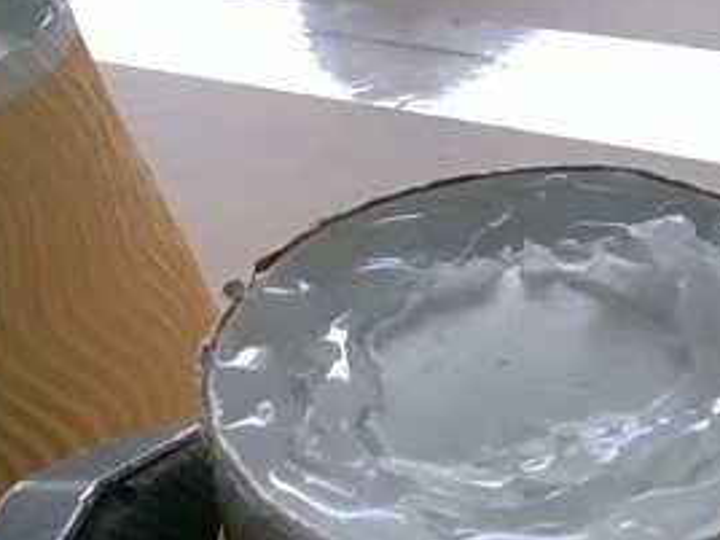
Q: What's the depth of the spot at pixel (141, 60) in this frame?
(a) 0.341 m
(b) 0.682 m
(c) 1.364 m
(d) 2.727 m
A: a
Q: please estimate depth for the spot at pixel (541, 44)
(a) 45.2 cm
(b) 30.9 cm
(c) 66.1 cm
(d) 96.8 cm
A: b
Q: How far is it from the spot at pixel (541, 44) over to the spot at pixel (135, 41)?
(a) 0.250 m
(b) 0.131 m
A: b
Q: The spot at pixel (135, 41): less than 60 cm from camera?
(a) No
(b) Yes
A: b
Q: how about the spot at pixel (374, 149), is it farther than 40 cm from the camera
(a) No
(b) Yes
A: a
